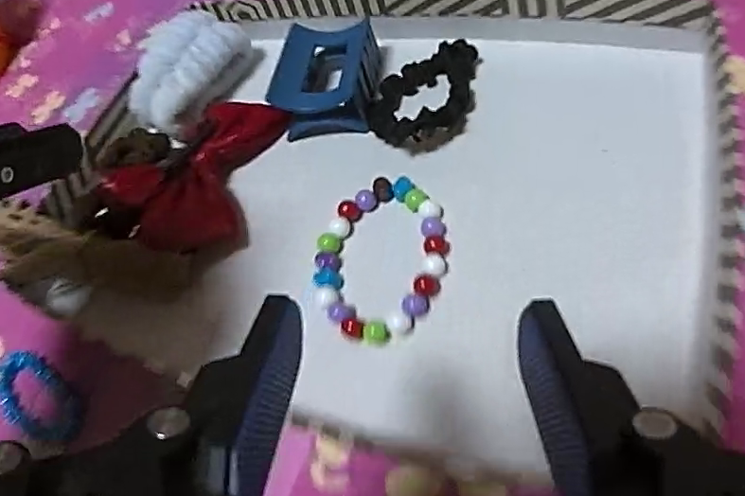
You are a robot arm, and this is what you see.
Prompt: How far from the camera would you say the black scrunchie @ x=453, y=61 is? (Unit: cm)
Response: The camera is 29.6 cm from the black scrunchie @ x=453, y=61.

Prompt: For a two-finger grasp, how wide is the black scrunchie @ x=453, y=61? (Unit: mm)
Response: Something like 60 mm.

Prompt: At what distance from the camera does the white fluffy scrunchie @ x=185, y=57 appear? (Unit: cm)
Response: Close to 32.1 cm.

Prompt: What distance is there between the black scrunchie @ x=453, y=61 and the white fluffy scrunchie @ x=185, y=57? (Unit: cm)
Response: That's roughly 15.7 cm.

